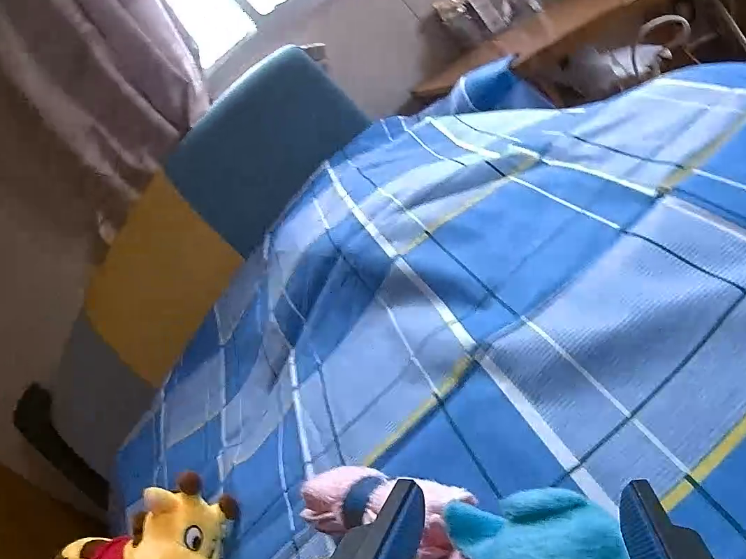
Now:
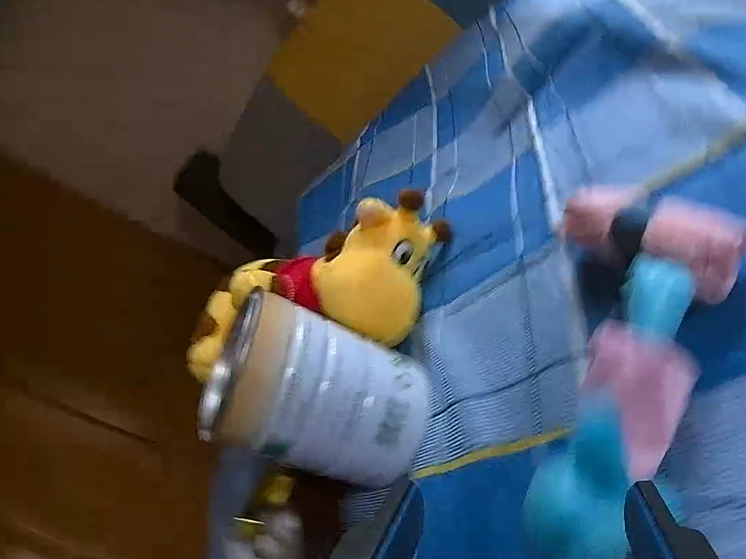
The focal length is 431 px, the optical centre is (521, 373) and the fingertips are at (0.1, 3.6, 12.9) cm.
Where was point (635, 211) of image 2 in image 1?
[359, 488]
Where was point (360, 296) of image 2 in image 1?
out of view
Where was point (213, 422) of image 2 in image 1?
out of view
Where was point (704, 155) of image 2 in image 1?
[434, 395]
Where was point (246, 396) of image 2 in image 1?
out of view
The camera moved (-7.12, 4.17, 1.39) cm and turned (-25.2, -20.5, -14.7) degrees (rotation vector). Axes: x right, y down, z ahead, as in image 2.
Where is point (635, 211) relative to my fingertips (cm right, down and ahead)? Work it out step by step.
In image 1: (359, 488)
Lens distortion: too large to triangulate
Depth by eye: about 22.4 cm
Right of the camera: about 6.4 cm
Down from the camera: about -9.1 cm
Offset = (right, down, depth) - fingertips = (6.4, -9.1, 22.4) - (0.1, 3.6, 12.9) = (6.3, -12.7, 9.5) cm
Would the fingertips close on that exact spot? no
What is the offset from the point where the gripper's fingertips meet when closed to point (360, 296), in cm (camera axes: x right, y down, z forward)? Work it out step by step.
In image 1: out of view, so can't triangulate
Depth by eye: about 33.9 cm
Right of the camera: about -13.5 cm
Down from the camera: about -6.5 cm
Offset = (right, down, depth) - fingertips = (-13.5, -6.5, 33.9) - (0.1, 3.6, 12.9) = (-13.6, -10.1, 21.0) cm
Would the fingertips close on that exact spot? no
